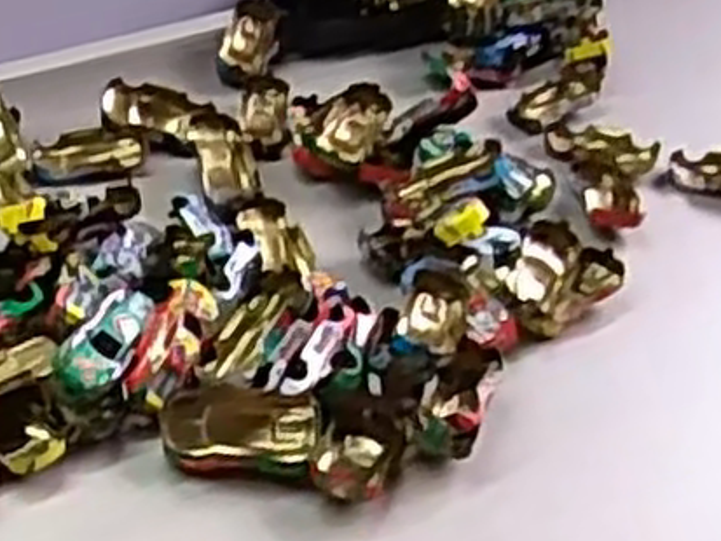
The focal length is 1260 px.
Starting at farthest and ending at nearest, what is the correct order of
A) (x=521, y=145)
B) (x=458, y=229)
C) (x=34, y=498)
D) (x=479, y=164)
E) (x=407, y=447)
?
(x=521, y=145), (x=479, y=164), (x=458, y=229), (x=407, y=447), (x=34, y=498)

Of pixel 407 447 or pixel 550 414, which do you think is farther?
pixel 550 414

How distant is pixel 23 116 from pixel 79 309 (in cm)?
17.2

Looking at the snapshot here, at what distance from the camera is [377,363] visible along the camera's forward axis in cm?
54.0

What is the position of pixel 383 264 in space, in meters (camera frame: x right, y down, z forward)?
(0.011, -0.003, 0.631)

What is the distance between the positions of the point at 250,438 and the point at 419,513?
7.6cm

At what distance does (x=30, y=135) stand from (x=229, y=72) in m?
0.15

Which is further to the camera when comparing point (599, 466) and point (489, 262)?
point (599, 466)

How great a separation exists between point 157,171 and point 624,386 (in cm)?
27.6

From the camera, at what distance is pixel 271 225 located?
0.64 meters

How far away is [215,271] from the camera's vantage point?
1.904 ft

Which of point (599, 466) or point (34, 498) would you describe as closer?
point (34, 498)

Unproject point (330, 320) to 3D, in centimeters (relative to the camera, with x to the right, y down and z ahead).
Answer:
(-1.3, 2.2, 55.8)

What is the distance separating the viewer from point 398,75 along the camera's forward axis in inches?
31.18

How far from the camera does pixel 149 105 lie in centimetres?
69.7

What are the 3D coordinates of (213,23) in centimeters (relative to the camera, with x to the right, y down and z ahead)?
(-8.9, -15.0, 75.9)

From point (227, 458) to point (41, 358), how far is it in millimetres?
89

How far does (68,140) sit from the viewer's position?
0.67 meters

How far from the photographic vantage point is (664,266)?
71.3 cm

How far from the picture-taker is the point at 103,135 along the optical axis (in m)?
0.68

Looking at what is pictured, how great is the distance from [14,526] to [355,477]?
140 millimetres

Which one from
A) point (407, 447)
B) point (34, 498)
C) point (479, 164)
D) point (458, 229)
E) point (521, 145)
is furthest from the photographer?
point (521, 145)

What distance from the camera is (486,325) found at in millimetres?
611
